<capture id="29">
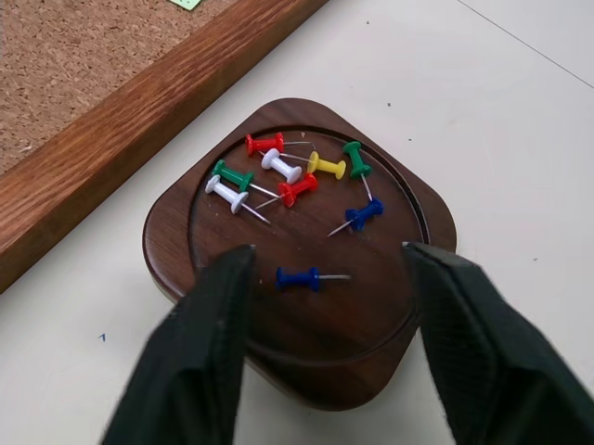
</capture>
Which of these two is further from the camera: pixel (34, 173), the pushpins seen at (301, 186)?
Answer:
the pushpins seen at (301, 186)
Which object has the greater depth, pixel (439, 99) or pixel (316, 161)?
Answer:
pixel (439, 99)
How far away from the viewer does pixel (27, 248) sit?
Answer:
101 mm
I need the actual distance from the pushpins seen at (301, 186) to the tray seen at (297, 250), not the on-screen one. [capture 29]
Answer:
24 mm
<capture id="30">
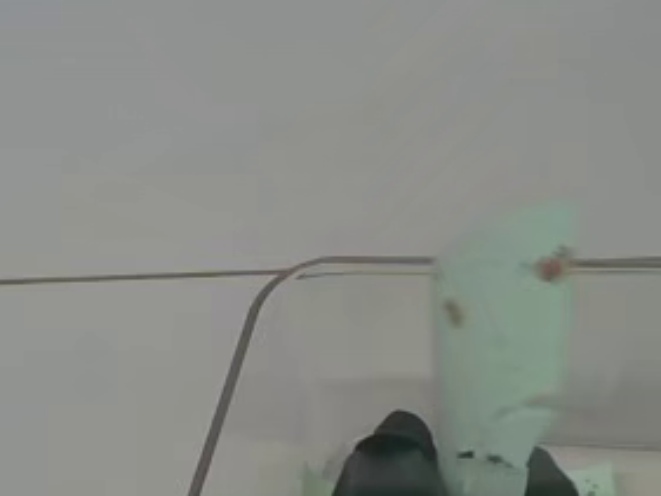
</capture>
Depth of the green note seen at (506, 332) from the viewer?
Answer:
74 mm
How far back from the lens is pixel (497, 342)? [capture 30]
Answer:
74 mm
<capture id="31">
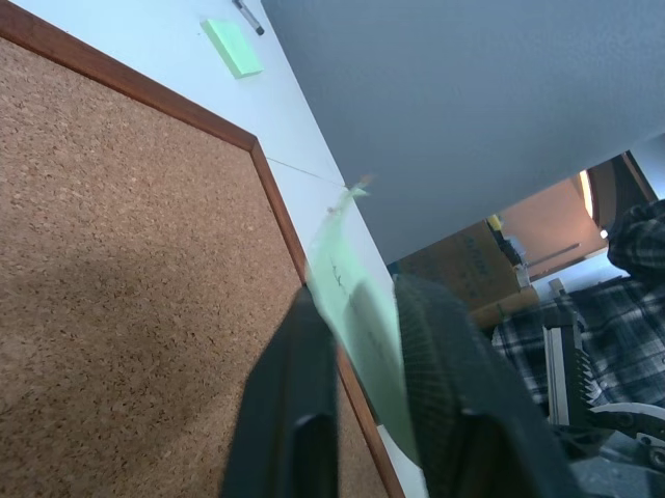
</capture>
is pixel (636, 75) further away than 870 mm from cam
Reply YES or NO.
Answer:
NO
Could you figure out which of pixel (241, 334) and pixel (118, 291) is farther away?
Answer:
pixel (241, 334)
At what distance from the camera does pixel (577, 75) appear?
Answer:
653 mm
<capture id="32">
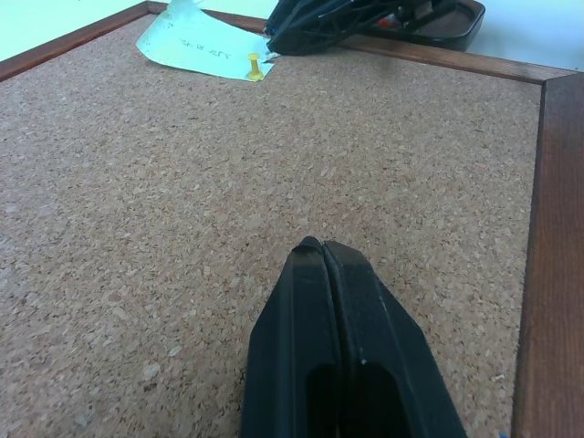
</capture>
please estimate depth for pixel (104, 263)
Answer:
108 mm
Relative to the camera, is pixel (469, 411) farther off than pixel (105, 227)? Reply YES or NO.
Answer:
NO
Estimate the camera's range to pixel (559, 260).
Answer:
105 mm
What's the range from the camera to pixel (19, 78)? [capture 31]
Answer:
137 mm
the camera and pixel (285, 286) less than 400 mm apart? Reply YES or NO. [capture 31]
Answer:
YES
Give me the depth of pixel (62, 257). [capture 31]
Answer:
122 mm
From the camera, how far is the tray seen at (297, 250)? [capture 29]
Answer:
125 mm
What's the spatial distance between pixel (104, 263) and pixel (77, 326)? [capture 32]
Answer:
20 mm
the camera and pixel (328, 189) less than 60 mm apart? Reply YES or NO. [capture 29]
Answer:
NO
